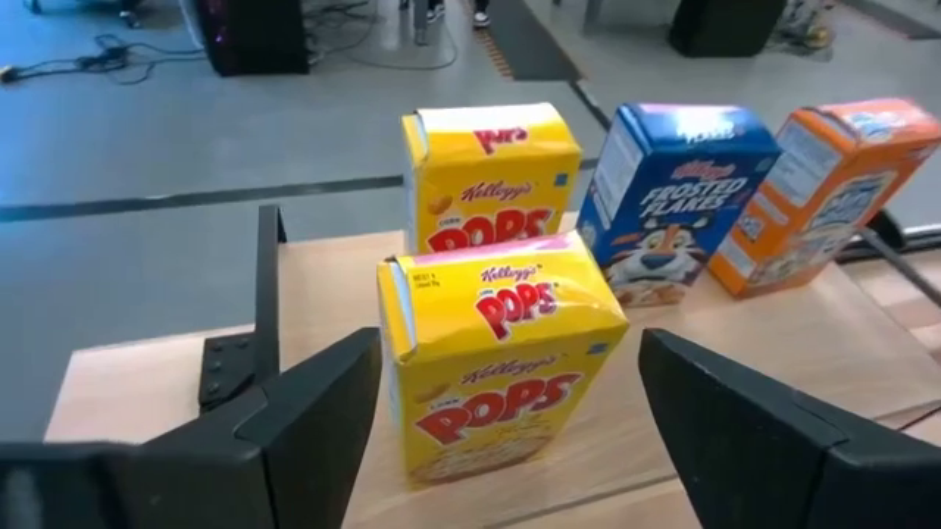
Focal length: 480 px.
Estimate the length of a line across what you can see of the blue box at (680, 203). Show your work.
True span ≈ 8.4 cm
Edges: (603, 152), (725, 233)
Apparent span = √((725 - 603)² + (233 - 152)²) = 146 px
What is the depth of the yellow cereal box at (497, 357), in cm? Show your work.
True span ≈ 7.4 cm
Edges: (390, 375), (619, 338)
Apparent span = √((619 - 390)² + (375 - 338)²) = 232 px
Depth = focal length × true span / apparent span = 480 × 7.4 / 232 = 15.3 cm
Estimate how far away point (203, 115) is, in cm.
216.6
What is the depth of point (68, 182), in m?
1.78
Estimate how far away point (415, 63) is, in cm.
272.9
